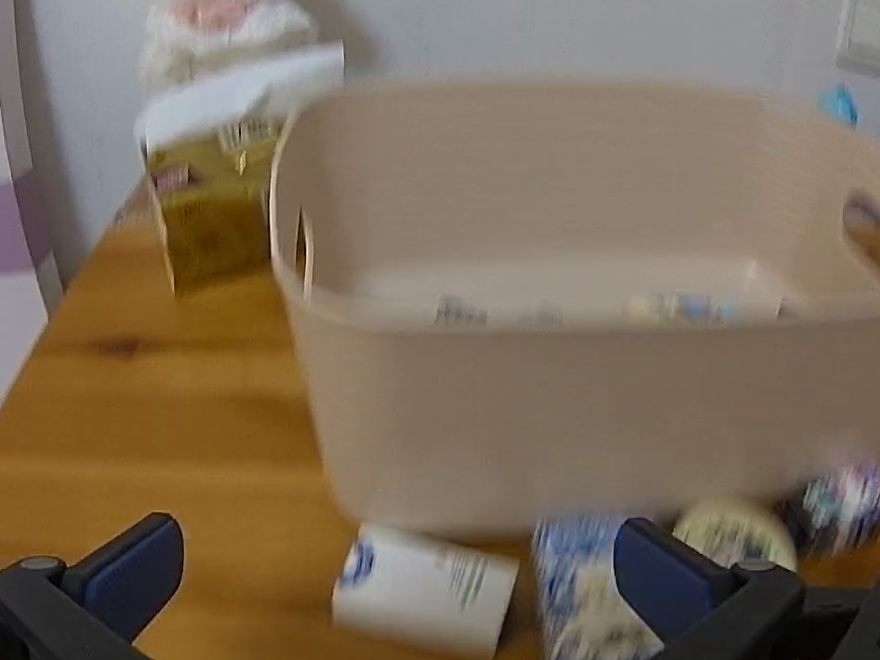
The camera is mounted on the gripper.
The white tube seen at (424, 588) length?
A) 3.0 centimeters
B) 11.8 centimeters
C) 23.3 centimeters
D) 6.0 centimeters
D) 6.0 centimeters
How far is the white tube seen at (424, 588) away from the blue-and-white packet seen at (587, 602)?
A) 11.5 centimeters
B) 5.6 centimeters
B) 5.6 centimeters
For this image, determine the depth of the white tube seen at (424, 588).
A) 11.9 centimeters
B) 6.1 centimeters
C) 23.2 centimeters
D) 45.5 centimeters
C) 23.2 centimeters
